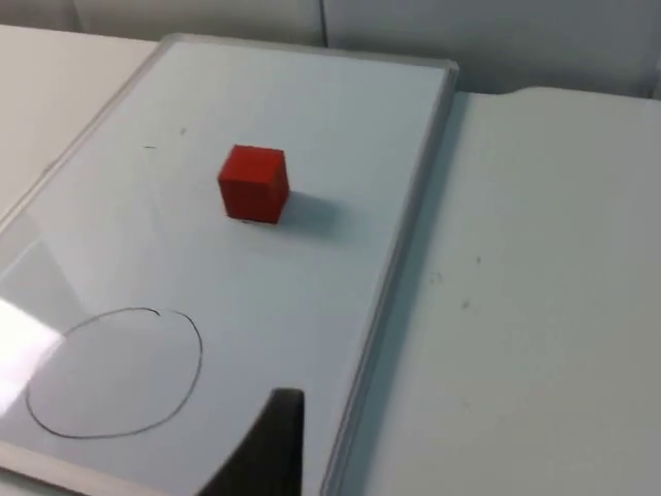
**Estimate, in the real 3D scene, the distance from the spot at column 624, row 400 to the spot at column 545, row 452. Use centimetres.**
Around 7.4 cm

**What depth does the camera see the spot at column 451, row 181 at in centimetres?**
Around 63.0 cm

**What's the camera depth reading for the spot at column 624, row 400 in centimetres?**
Around 45.5 cm

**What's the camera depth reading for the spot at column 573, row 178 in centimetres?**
Around 61.9 cm

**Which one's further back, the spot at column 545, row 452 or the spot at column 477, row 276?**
The spot at column 477, row 276

